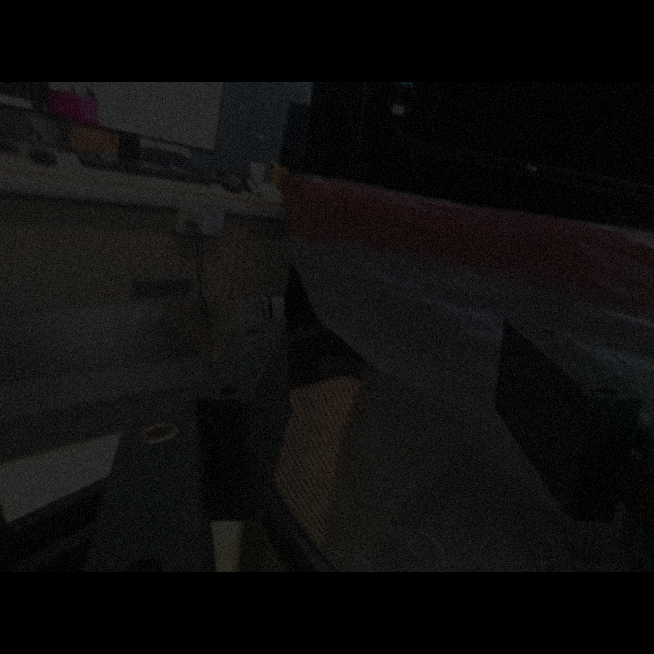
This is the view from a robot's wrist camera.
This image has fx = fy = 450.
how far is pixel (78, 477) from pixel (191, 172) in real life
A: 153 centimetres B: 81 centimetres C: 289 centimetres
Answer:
A
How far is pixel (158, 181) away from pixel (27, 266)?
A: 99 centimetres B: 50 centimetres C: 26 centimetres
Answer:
B
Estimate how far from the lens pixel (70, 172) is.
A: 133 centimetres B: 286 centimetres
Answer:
A
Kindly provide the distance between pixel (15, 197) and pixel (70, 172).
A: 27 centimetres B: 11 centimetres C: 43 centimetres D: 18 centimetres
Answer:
D
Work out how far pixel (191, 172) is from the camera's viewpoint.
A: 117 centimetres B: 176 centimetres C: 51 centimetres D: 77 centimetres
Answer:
B
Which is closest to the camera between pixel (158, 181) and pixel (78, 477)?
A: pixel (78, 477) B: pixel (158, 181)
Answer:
A
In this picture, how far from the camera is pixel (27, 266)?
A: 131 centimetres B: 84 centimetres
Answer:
A
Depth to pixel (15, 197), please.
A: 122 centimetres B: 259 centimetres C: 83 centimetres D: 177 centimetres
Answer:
A
